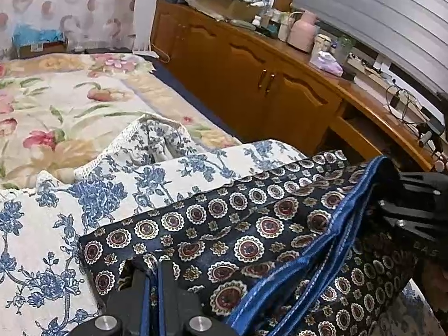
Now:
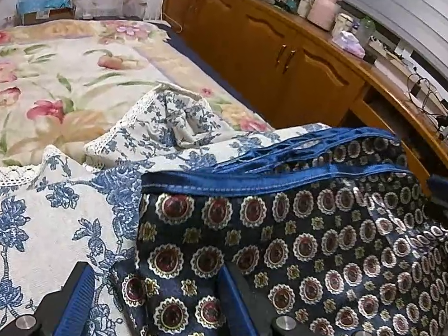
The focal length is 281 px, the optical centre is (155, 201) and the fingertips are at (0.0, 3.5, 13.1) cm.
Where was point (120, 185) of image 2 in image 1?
[88, 191]
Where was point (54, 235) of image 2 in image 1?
[40, 224]
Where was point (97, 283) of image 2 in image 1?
[68, 256]
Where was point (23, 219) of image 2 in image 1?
[19, 214]
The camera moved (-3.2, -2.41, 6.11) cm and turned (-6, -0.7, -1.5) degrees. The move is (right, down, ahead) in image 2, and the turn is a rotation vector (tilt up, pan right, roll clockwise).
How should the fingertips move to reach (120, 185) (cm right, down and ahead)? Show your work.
Match in image 1: (88, 191)
Lens distortion: too large to triangulate
Depth ≈ 17.5 cm
Right of the camera = (x - centre x) * depth / focal length = (120 - 155) * 17.5 / 281 = -2.2 cm
Down from the camera = (y - centre y) * depth / focal length = (185 - 201) * 17.5 / 281 = -1.0 cm
From the fingertips = (right, down, depth) - fingertips = (-2.2, -1.0, 17.5) - (0.0, 3.5, 13.1) = (-2.2, -4.5, 4.4) cm
Between the fingers? no
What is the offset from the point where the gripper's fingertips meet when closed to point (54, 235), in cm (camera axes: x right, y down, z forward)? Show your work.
Match in image 1: (40, 224)
Lens distortion: small
Without the rotation = (40, 224) rotated by (6, 0.7, 1.5) degrees = (44, 192)
Parallax in y = 192 - 235 = -43 px
Pixels from centre = 192 - 201 = -9 px
Depth = (focal length * move down - pixels from centre * move ahead) / parallax = (281 * (-2.41) - (-9) * 6.11) / (-43) = (-677.21 - (-54.99)) / (-43) = -622.22 / (-43) = 14.5 cm
Right of the camera ≈ -5.5 cm
Down from the camera ≈ 1.8 cm
From the fingertips = (right, down, depth) - fingertips = (-5.5, 1.8, 14.5) - (0.0, 3.5, 13.1) = (-5.5, -1.7, 1.4) cm
Between the fingers? no
